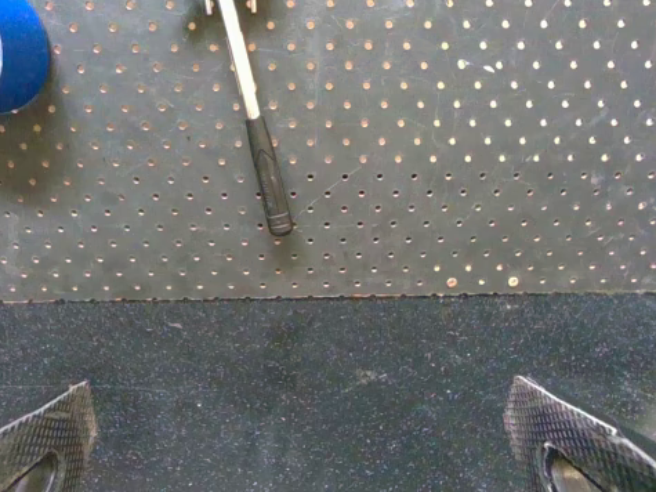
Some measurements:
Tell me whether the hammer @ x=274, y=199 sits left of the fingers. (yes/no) yes
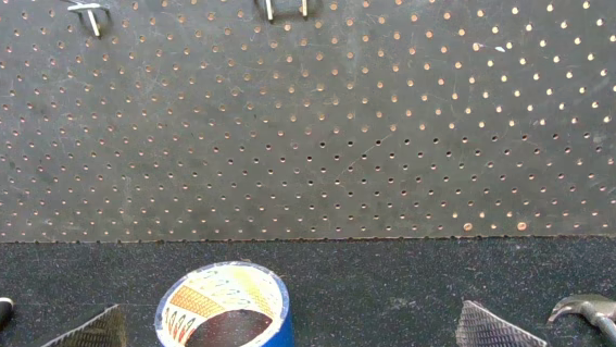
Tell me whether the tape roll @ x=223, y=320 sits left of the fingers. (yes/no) yes
